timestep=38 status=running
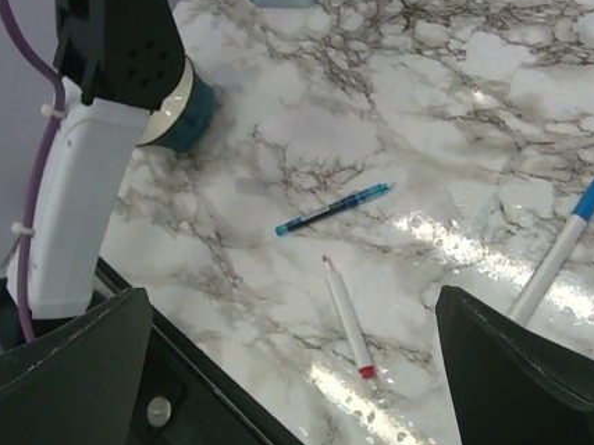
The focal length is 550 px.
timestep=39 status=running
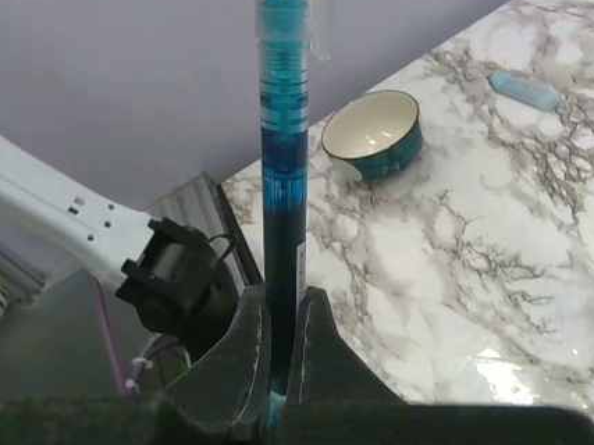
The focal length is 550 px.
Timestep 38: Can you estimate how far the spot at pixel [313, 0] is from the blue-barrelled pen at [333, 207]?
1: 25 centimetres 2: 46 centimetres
1: 25 centimetres
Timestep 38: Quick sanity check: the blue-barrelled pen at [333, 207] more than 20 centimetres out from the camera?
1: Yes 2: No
1: Yes
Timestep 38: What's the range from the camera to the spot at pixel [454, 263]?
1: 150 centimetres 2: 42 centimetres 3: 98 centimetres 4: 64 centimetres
2: 42 centimetres
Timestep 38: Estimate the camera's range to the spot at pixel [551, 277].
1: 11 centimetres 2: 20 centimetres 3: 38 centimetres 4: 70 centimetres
3: 38 centimetres
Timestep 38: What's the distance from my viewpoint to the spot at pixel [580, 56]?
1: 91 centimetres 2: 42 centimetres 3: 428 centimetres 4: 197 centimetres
2: 42 centimetres
